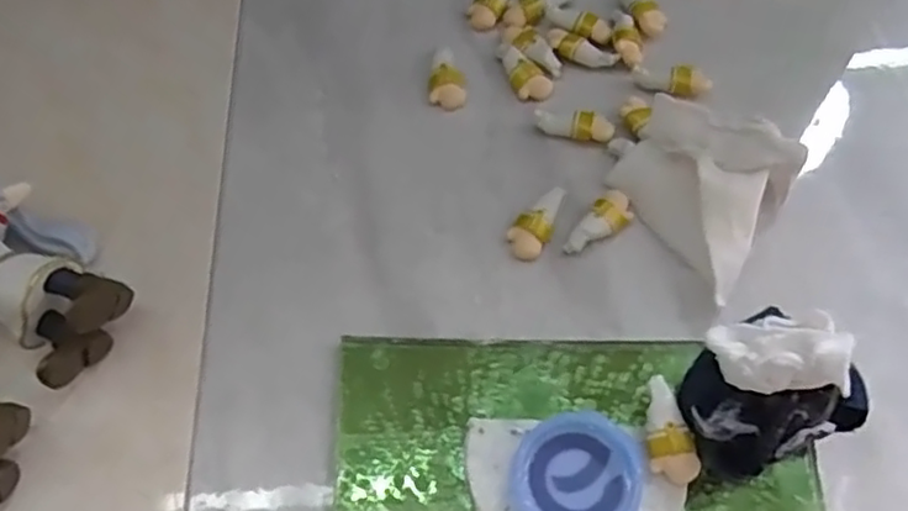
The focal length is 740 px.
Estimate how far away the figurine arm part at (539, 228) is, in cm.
18.9
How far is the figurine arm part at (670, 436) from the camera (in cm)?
15.6
